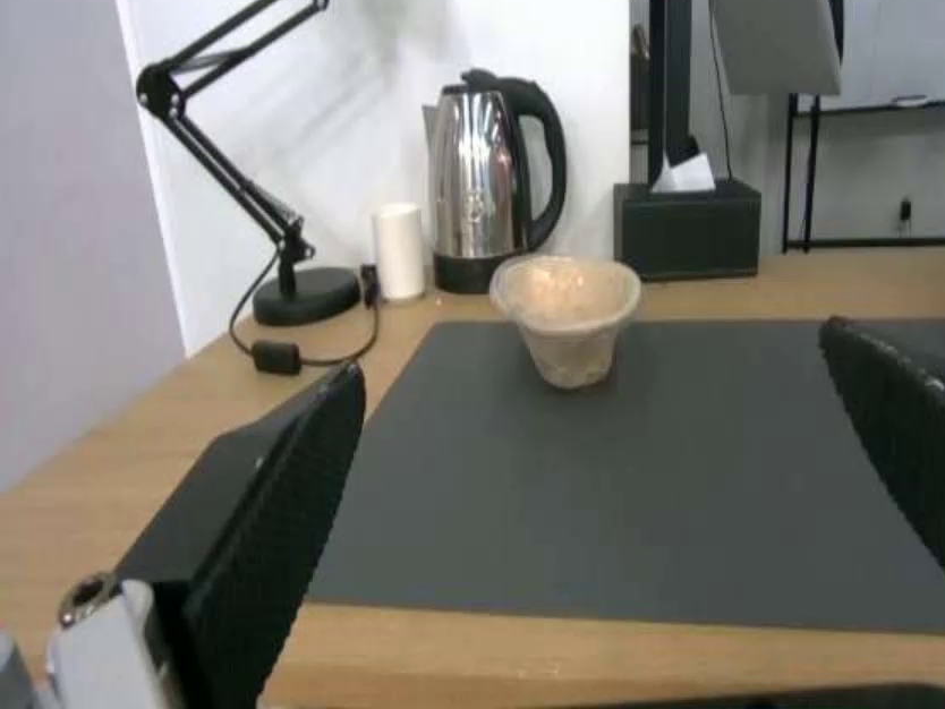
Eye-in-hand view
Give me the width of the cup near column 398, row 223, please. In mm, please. 65mm
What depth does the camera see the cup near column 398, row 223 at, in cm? 74.0cm
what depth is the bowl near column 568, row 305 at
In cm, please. 61.3cm
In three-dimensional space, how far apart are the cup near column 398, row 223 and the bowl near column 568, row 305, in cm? 26.9cm
